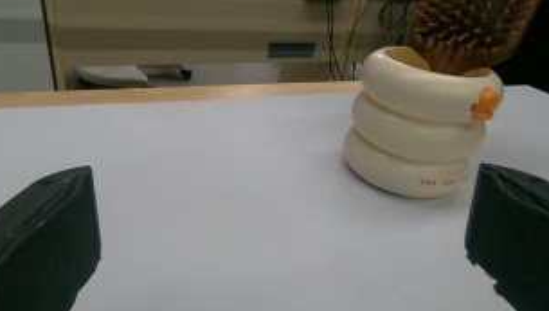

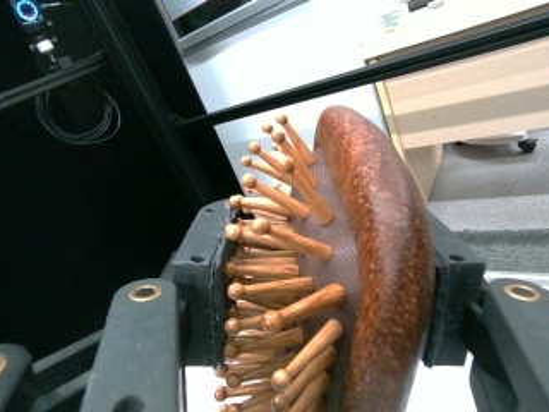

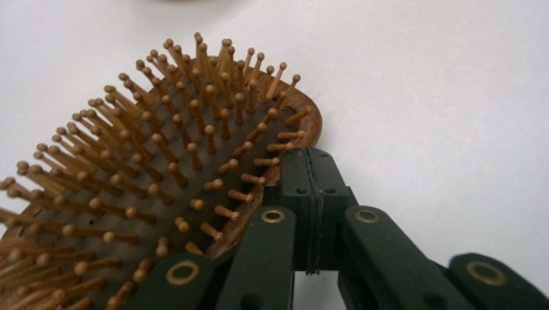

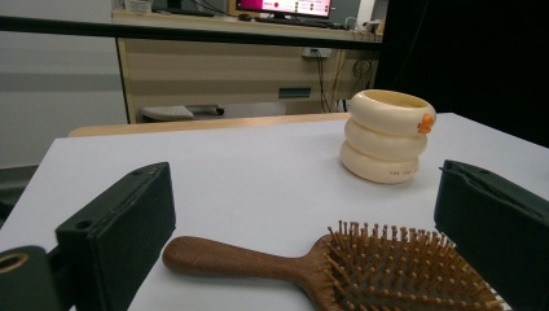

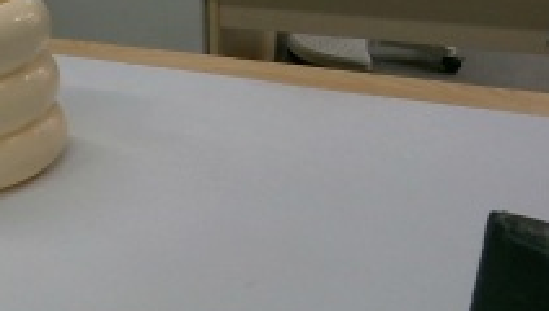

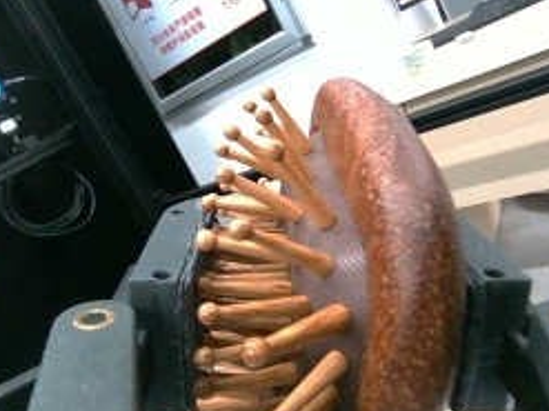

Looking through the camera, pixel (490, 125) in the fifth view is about 0.391 m away.
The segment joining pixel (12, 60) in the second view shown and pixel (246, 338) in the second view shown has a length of 1.412 m.
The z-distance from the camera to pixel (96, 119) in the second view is 1.355 m.
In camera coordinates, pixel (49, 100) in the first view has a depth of 0.429 m.
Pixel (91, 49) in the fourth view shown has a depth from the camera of 1.157 m.
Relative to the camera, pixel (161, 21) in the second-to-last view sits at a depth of 1.569 m.
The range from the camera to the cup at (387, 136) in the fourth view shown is 0.327 m.
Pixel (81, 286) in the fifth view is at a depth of 0.236 m.
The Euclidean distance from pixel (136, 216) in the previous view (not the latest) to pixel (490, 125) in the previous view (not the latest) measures 0.237 m.
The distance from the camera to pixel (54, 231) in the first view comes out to 0.069 m.
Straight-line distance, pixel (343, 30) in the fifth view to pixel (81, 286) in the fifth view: 1.346 m.
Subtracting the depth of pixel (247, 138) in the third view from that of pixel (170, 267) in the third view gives -0.040 m.
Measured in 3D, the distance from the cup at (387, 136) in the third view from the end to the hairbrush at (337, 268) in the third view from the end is 0.189 m.
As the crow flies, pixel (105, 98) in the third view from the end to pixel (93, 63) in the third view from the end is 0.159 m.
